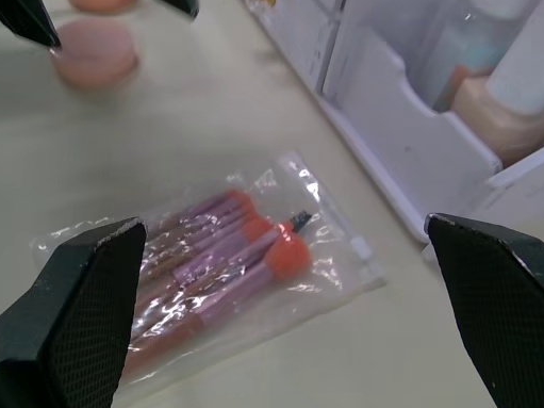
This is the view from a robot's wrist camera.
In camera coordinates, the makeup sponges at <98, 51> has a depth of 10 in.
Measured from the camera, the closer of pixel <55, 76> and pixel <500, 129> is pixel <500, 129>.
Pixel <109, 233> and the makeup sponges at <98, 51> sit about 9 in from each other.
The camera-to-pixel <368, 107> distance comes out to 9 in.
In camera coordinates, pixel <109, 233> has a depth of 3 in.
